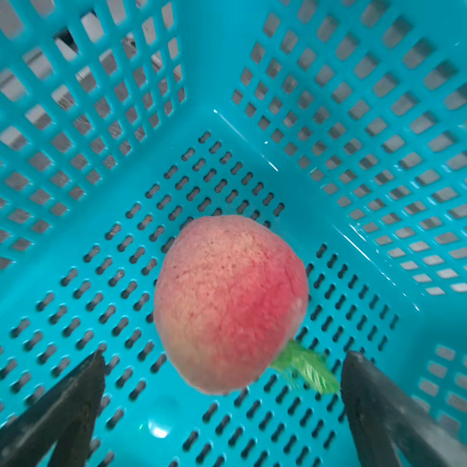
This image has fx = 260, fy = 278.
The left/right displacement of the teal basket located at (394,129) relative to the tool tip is 3 inches to the right.
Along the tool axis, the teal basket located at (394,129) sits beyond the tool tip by 2 inches.
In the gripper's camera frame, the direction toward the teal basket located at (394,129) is up.
